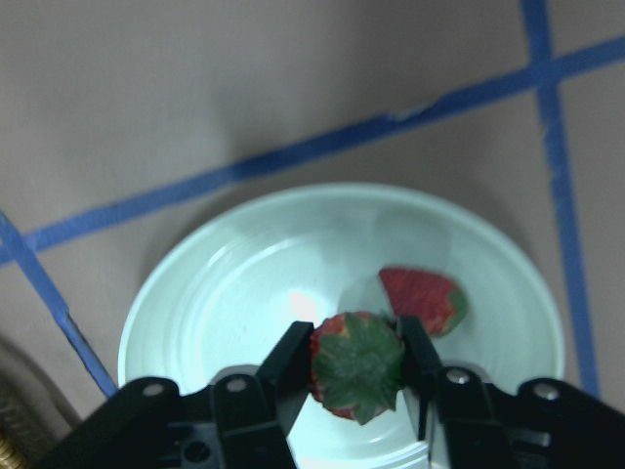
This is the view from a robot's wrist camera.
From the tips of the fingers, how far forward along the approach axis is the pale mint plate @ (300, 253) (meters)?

0.052 meters.

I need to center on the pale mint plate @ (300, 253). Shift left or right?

Left.

